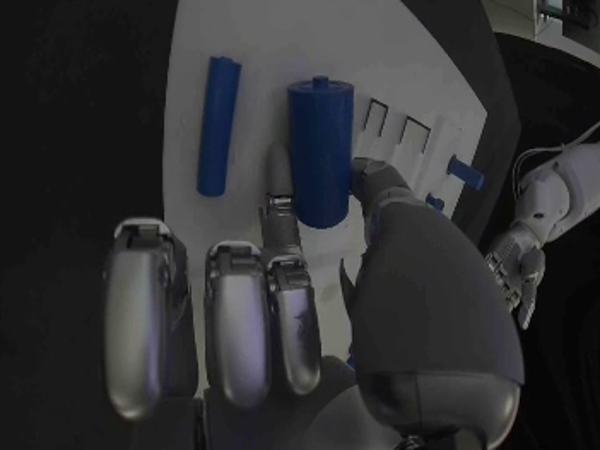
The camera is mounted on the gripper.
From the lens, the slimmer blue rod is about 92 mm away.
From the lens, the thick blue cylinder is about 109 mm away.
From the image, the width of the thick blue cylinder is estimated at 33 mm.
The real-world distance between the thick blue cylinder and the slimmer blue rod is approximately 49 mm.
